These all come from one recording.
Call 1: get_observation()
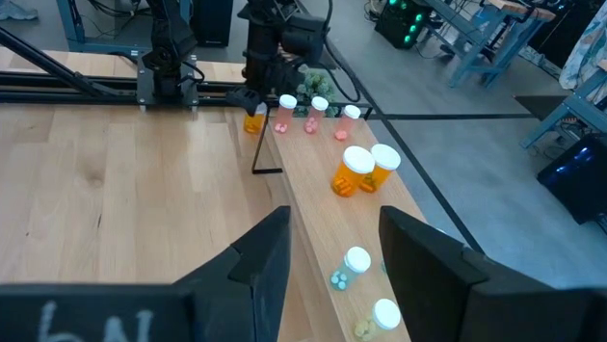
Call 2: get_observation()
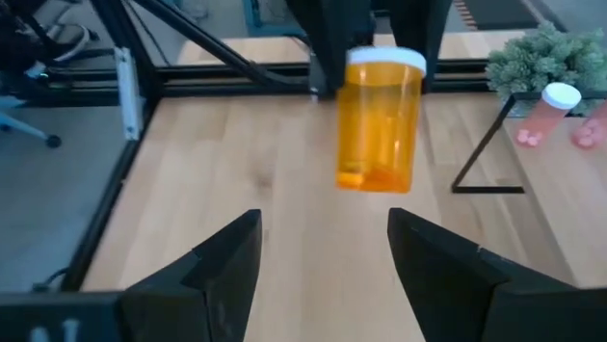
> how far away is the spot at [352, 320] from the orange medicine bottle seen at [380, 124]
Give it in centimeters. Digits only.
29
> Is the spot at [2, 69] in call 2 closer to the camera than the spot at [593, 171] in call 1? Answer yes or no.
yes
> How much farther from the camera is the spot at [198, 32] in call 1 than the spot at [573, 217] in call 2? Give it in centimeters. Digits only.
201
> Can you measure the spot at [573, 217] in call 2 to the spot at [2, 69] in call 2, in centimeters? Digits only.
85
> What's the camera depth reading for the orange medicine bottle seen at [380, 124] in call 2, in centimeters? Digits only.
15
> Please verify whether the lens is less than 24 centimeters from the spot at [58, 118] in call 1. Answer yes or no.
no
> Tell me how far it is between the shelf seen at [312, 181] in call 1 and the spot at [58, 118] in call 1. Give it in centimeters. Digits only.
52
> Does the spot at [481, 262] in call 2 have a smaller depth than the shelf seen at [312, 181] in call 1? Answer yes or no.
yes
